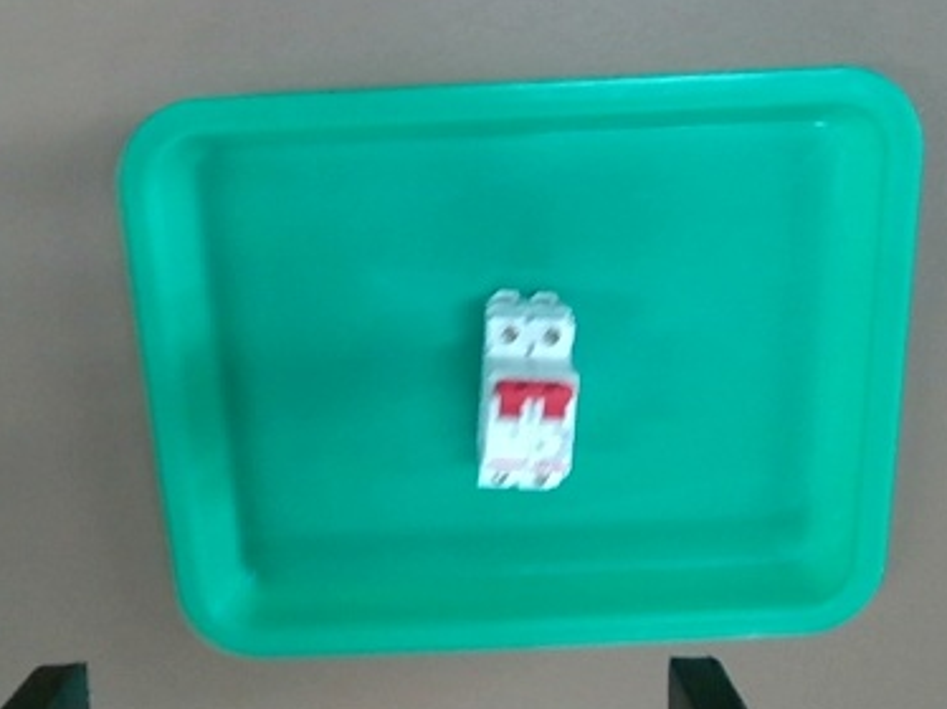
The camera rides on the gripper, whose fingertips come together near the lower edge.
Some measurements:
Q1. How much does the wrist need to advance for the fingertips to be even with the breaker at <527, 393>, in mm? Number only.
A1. 229

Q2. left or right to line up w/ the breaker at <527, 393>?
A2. right

